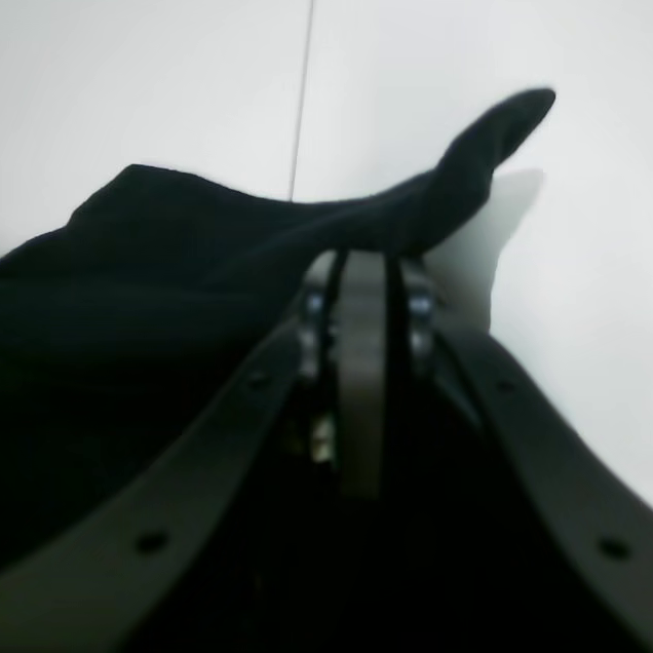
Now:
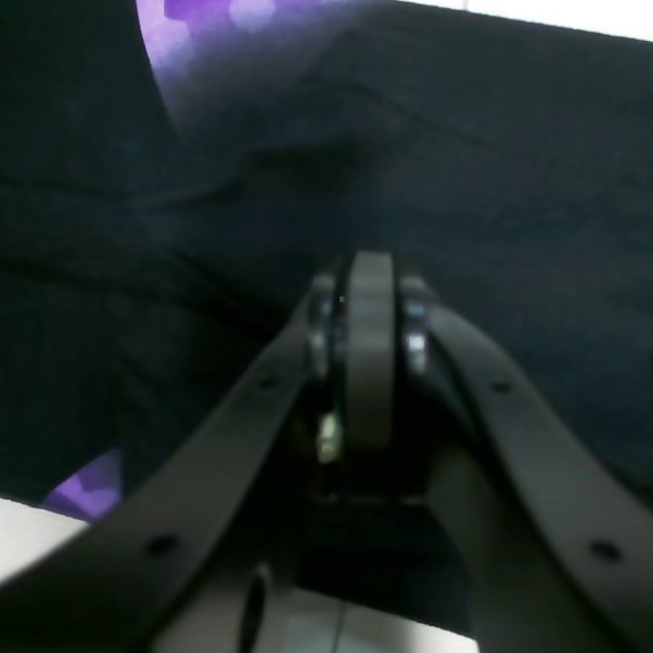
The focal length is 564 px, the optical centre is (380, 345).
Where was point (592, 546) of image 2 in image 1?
on the gripper
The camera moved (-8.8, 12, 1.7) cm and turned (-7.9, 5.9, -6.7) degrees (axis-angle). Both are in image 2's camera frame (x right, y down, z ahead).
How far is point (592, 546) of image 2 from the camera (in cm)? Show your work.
Match in image 1: it moves with the camera, so can't triangulate
Depth ≈ 5.8 cm
